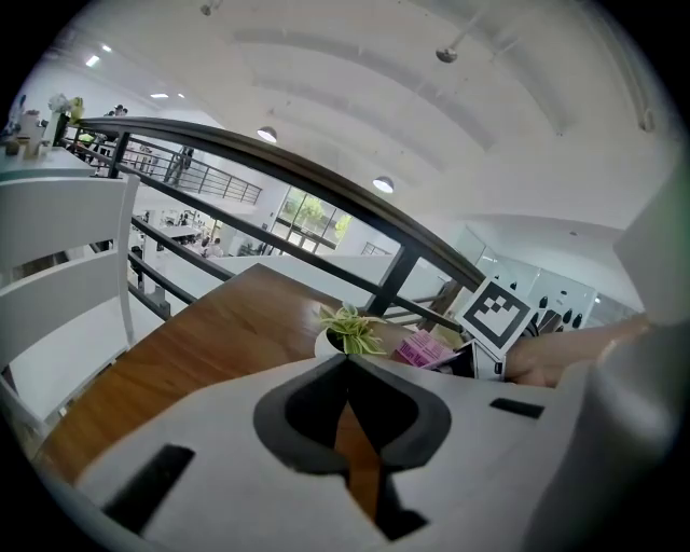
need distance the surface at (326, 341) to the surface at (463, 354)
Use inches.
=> around 6.2 in
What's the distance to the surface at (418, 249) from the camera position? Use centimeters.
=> around 46.1 cm
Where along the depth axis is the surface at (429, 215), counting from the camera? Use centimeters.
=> around 348.5 cm
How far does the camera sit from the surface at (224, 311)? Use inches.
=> around 7.5 in
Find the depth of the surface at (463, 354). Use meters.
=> around 0.145 m
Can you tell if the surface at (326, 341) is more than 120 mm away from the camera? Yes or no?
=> yes
